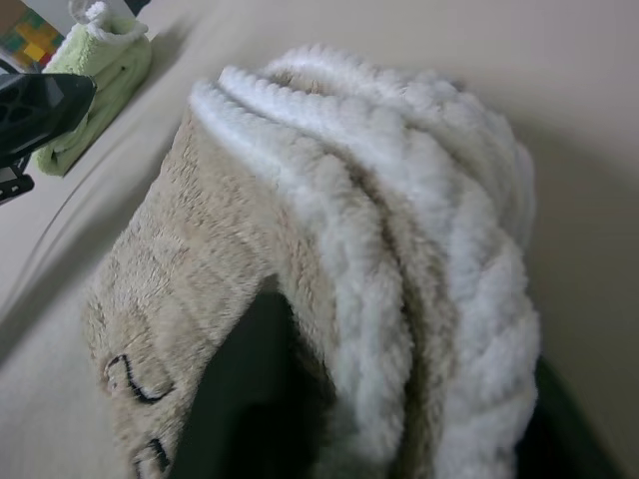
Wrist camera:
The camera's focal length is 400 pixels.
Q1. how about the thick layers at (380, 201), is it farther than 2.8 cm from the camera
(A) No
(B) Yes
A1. B

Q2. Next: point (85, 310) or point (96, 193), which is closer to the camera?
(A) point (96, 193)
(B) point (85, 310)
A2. B

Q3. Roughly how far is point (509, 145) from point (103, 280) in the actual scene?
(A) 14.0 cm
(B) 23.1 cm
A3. A

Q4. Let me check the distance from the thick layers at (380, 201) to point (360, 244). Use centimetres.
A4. 0.9 cm

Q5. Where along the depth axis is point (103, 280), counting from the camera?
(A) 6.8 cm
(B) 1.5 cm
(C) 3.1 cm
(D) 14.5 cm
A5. D

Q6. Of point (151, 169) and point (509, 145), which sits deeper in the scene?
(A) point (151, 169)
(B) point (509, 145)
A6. A

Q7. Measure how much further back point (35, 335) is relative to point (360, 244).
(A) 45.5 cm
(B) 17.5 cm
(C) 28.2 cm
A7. B

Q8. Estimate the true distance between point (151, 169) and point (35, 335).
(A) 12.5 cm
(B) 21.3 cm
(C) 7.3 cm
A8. A

